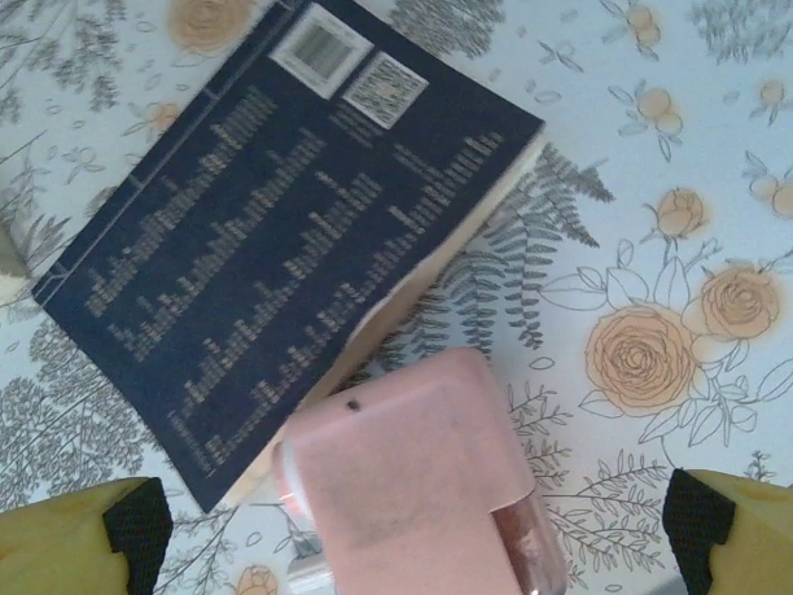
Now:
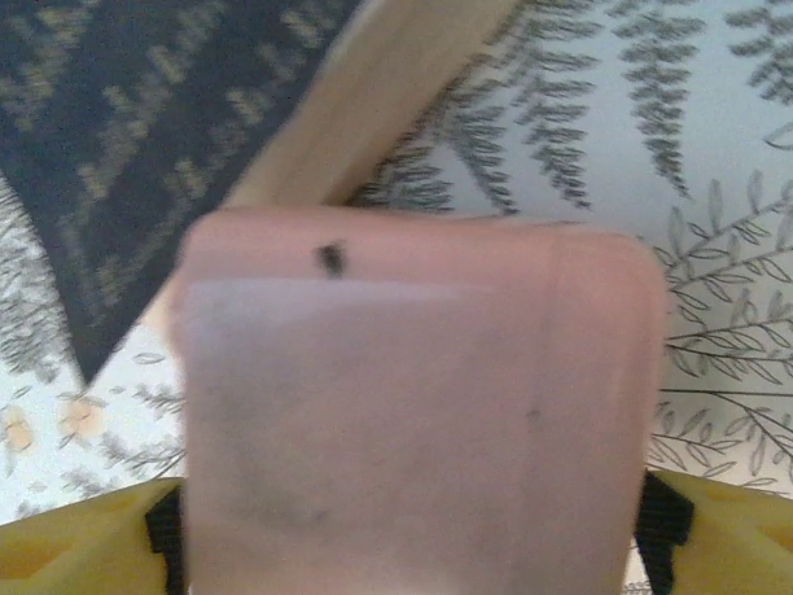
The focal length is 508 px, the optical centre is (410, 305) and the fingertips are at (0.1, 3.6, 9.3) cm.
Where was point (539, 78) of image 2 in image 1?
[422, 331]
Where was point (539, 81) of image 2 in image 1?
[422, 332]
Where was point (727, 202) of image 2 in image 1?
[515, 395]
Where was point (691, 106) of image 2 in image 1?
[494, 348]
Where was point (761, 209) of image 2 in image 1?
[531, 398]
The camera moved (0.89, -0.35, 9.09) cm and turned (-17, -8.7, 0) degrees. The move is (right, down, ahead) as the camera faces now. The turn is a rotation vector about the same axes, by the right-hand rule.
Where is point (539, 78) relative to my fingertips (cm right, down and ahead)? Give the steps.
Match in image 1: (422, 331)
Lens distortion: small
Without the rotation = (422, 331) rotated by (17, 8.7, 0) degrees = (502, 177)
Shift in y = 177 - 78 = 99 px
Pixels from centre = 177 - 305 = -128 px
Depth = (focal length * move down - pixels from centre * move ahead) / shift = (508 * (-0.35) - (-128) * 9.09) / 99 = (-177.8 - (-1163.52)) / 99 = 985.72 / 99 = 10.0 cm
Right of the camera = (x - centre x) * depth / focal length = (539 - 410) * 10.0 / 508 = 2.5 cm
Down from the camera = (y - centre y) * depth / focal length = (78 - 305) * 10.0 / 508 = -4.5 cm
Offset = (right, down, depth) - fingertips = (2.5, -4.5, 10.0) - (0.1, 3.6, 9.3) = (2.4, -8.1, 0.7) cm
Between the fingers? no
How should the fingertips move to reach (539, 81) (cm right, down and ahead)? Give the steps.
Match in image 1: (422, 332)
Lens distortion: small
Without the rotation = (422, 332) rotated by (17, 8.7, 0) degrees = (502, 178)
Shift in y = 178 - 81 = 97 px
Pixels from centre = 178 - 305 = -127 px
Depth = (focal length * move down - pixels from centre * move ahead) / shift = (508 * (-0.35) - (-127) * 9.09) / 97 = (-177.8 - (-1154.43)) / 97 = 976.63 / 97 = 10.1 cm
Right of the camera = (x - centre x) * depth / focal length = (539 - 410) * 10.1 / 508 = 2.6 cm
Down from the camera = (y - centre y) * depth / focal length = (81 - 305) * 10.1 / 508 = -4.5 cm
Offset = (right, down, depth) - fingertips = (2.6, -4.5, 10.1) - (0.1, 3.6, 9.3) = (2.5, -8.1, 0.8) cm
Between the fingers? no
